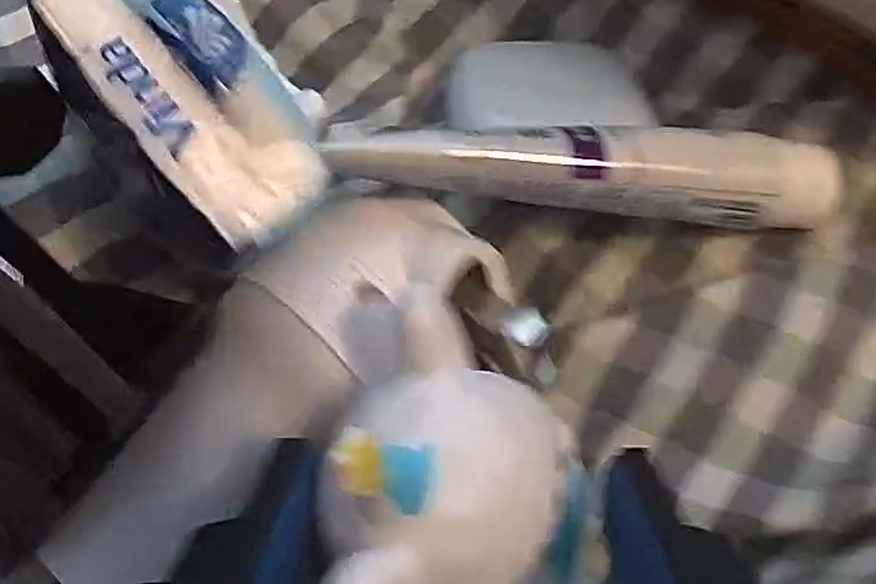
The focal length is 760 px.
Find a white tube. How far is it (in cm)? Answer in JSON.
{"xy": [693, 177], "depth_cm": 14.1}
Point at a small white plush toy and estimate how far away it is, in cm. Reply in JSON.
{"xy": [454, 486], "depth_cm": 9.8}
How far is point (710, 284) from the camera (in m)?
0.149
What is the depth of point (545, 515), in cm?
10.2
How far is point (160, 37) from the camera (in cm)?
9.6
